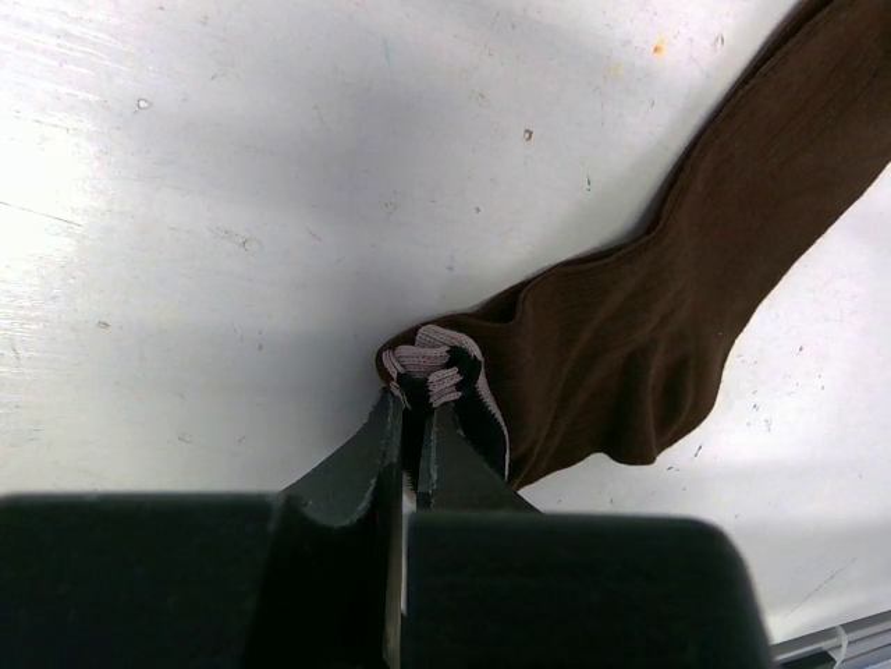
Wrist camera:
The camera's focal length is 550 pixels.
<question>Am I to the right of the brown fabric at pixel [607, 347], meaning I should slide left? Return JSON.</question>
<answer>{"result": false}</answer>
<question>What is the depth gap between the gripper fingertips and the brown fabric, along the approach direction only? In cm, please. Return JSON.</question>
<answer>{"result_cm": 3.1}</answer>
